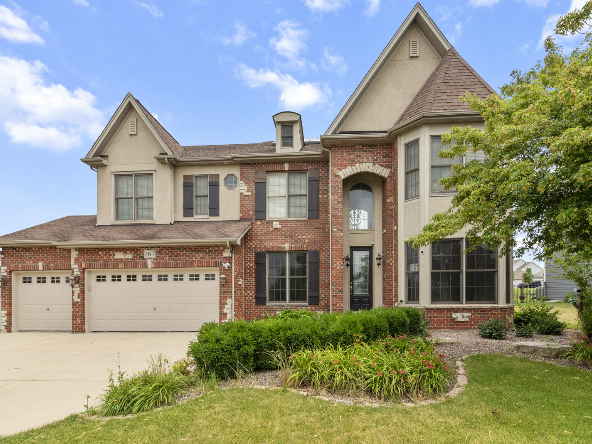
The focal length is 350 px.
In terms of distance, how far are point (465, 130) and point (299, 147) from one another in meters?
7.20

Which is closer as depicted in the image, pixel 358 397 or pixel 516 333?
pixel 358 397

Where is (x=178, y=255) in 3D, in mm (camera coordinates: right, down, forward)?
(-3983, 1147, 12062)

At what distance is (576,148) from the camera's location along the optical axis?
512 cm

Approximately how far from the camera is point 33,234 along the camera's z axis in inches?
515

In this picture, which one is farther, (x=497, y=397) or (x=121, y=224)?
(x=121, y=224)

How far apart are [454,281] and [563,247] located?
3.62m

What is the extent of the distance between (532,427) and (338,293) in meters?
7.48

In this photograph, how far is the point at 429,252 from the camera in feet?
33.4

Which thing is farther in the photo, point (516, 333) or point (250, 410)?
point (516, 333)

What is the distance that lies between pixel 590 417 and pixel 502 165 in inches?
178

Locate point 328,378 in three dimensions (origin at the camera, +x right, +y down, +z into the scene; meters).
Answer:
(0.52, 2.45, 5.49)

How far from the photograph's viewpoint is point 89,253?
12359 mm

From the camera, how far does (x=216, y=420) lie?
4527 millimetres

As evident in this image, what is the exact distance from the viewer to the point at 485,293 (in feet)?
33.0

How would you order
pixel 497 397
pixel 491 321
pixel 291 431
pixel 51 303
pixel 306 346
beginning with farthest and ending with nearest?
pixel 51 303 > pixel 491 321 > pixel 306 346 > pixel 497 397 > pixel 291 431

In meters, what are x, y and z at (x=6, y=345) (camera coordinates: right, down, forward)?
(-8.41, 3.59, 10.51)

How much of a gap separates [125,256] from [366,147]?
8992 mm

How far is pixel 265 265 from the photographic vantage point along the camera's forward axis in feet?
42.4

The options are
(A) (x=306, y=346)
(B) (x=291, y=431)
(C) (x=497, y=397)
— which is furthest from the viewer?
(A) (x=306, y=346)

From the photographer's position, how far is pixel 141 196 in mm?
13677

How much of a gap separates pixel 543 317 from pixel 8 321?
56.7 ft

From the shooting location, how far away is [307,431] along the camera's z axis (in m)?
4.21
